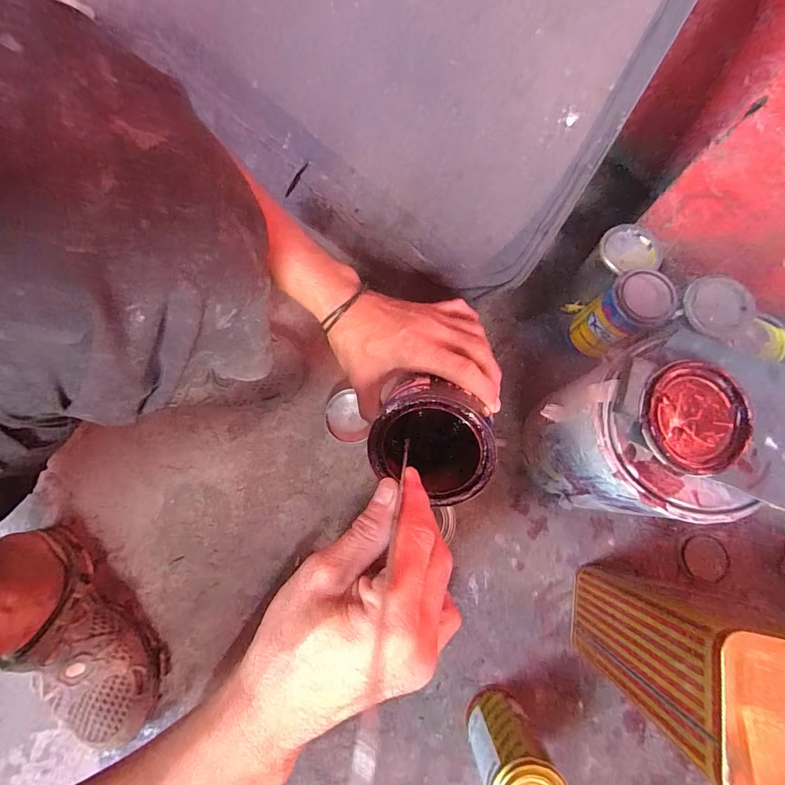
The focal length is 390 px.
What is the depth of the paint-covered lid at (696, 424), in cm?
31.2
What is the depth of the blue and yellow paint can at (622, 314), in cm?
49.7
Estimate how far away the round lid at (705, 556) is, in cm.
48.5
